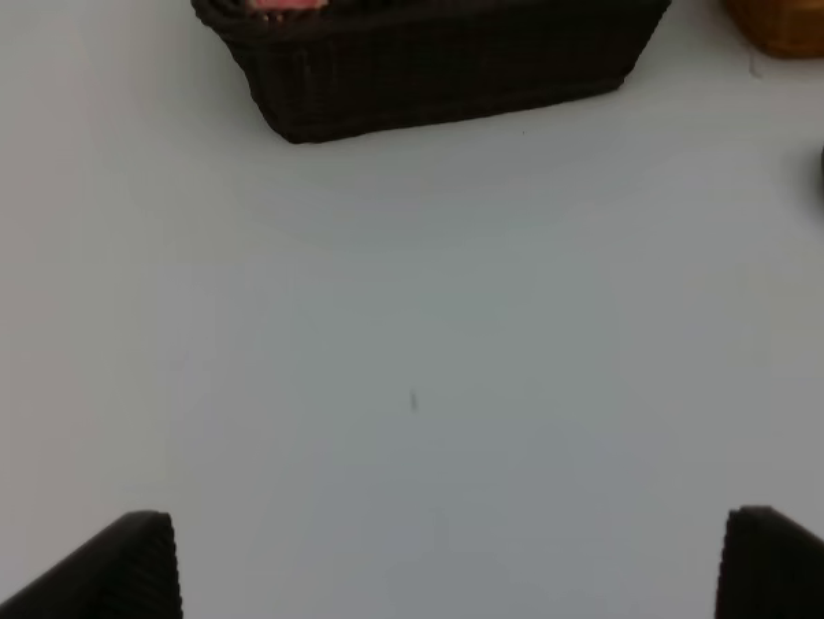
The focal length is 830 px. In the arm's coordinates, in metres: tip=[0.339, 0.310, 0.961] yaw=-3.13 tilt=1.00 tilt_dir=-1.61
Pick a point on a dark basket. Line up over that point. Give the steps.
Dark basket: pixel (434, 62)
Spot straight below the gripper: below the image
Error right in the image ~ 0.018 m
Error up in the image ~ 0.350 m
Image right, in the arm's axes = (cos(yaw), sin(yaw)) = (cos(-3.13), sin(-3.13)) = (-1.000, -0.012)
Image up, in the arm's axes = (-sin(yaw), cos(yaw)) = (0.012, -1.000)
Move = error right * image right + error up * image up = 0.018 * (-1.000, -0.012) + 0.350 * (0.012, -1.000) = (-0.014, -0.350) m
Target = tip + move = (0.339, 0.310) + (-0.014, -0.350) = (0.325, -0.040) m
Length of the move = sqrt((-0.014)**2 + (-0.350)**2) = 0.350 m
Lined up already (within 0.02 m)? 0.350 >= 0.02, so no
